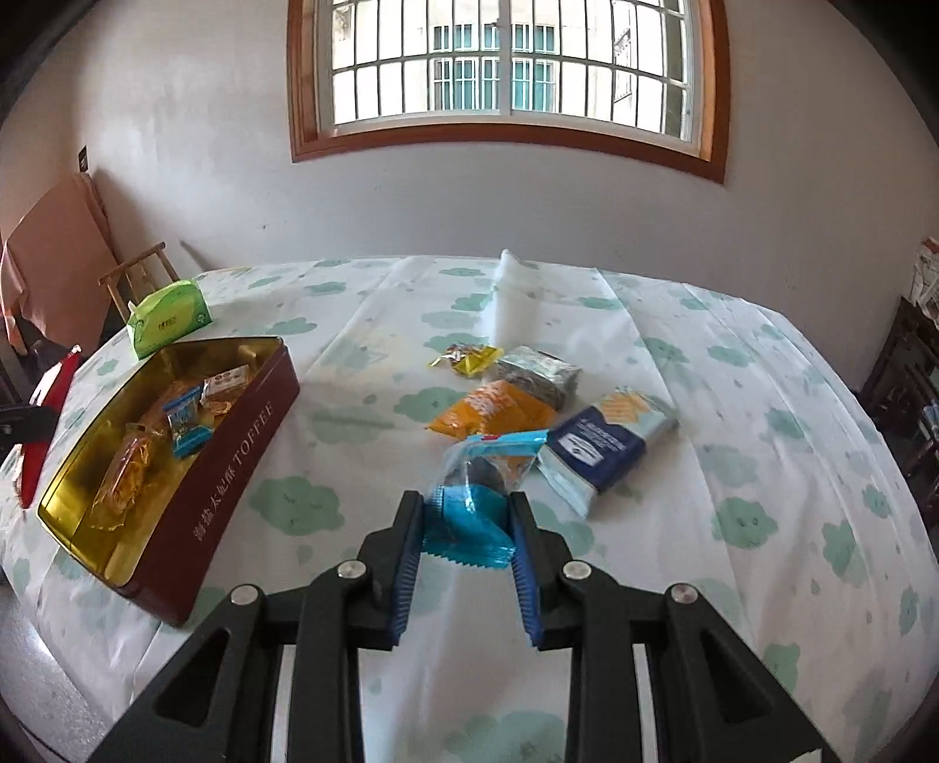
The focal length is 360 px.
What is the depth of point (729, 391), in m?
0.297
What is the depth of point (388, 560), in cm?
8.4
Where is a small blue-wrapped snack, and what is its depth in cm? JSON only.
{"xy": [468, 507], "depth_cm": 10.5}
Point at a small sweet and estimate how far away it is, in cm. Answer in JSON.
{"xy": [493, 409], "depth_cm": 23.1}
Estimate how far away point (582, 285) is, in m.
0.486
